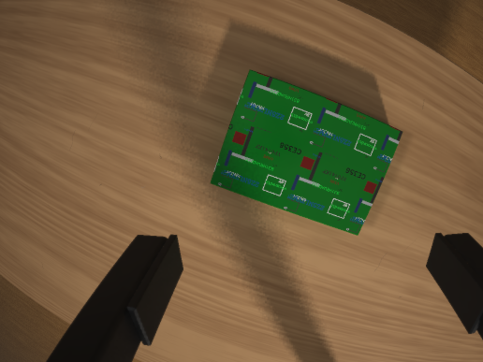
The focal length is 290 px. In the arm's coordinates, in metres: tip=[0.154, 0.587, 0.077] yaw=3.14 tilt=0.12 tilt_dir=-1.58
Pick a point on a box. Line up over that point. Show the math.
Box: at (304, 153)
Spot straight below the gripper: (290, 162)
Error right in the picture ~ 0.013 m
Error up in the picture ~ 0.007 m
Picture right, in the arm's axes = (cos(yaw), sin(yaw)) = (cos(3.14), sin(3.14)) = (-1.000, 0.002)
Picture up, in the arm's axes = (-sin(yaw), cos(yaw)) = (-0.002, -1.000)
Move = error right * picture right + error up * picture up = 0.013 * (-1.000, 0.002) + 0.007 * (-0.002, -1.000) = (-0.013, -0.007) m
New position = tip + move = (0.154, 0.587) + (-0.013, -0.007) = (0.141, 0.580) m
Length of the move = sqrt((-0.013)**2 + (-0.007)**2) = 0.015 m
Lined up before the move (within 0.02 m)? 0.015 < 0.02, so yes
